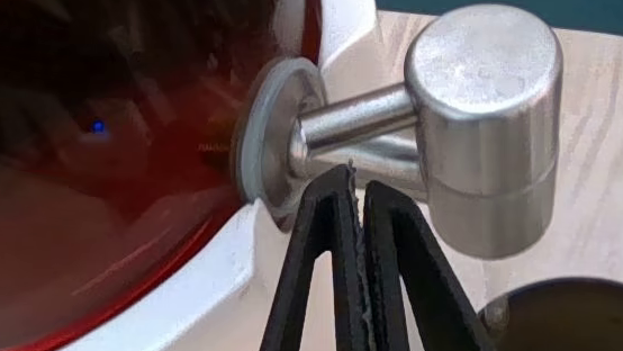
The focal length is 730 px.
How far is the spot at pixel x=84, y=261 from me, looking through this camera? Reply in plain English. The spot at pixel x=84, y=261 appears at a camera distance of 5.4 in.
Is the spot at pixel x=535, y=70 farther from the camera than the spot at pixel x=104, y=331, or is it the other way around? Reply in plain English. Given the spot at pixel x=535, y=70 and the spot at pixel x=104, y=331, the farther one from the lens is the spot at pixel x=104, y=331.
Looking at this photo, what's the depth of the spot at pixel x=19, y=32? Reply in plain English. The distance between the lens and the spot at pixel x=19, y=32 is 4.5 in.
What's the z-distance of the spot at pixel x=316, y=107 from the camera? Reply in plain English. The range from the camera to the spot at pixel x=316, y=107 is 6.3 in.
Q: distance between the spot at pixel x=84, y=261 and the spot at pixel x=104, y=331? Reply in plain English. The straight-line distance between the spot at pixel x=84, y=261 and the spot at pixel x=104, y=331 is 0.5 in.
